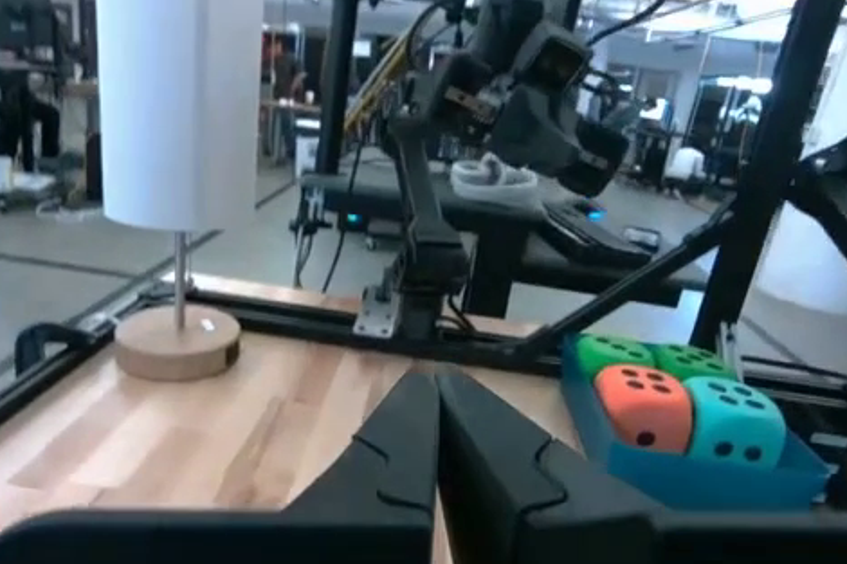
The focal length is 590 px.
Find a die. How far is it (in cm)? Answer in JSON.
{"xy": [647, 404], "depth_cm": 54.9}
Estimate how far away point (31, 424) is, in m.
0.532
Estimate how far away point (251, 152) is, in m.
0.612
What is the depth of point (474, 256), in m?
1.078
